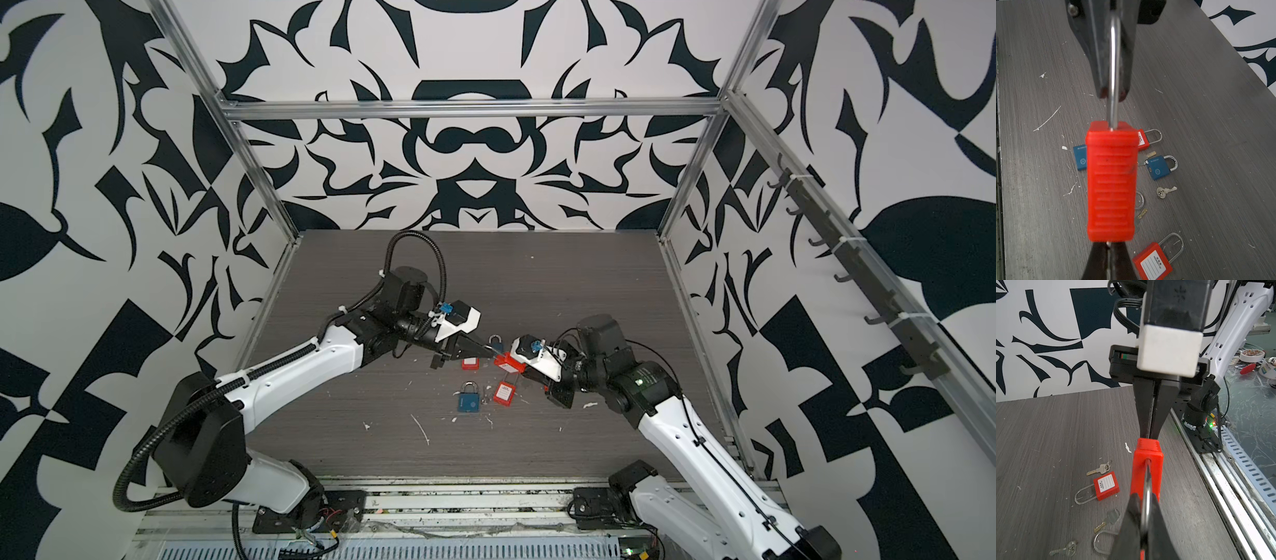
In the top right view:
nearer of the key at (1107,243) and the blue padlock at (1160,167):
the key
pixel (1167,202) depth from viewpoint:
0.307 metres
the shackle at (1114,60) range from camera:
0.068 metres
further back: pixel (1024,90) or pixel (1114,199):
pixel (1024,90)
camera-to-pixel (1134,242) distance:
0.263 metres
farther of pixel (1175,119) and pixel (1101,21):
pixel (1175,119)
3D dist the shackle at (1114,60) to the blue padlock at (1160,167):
0.269 metres
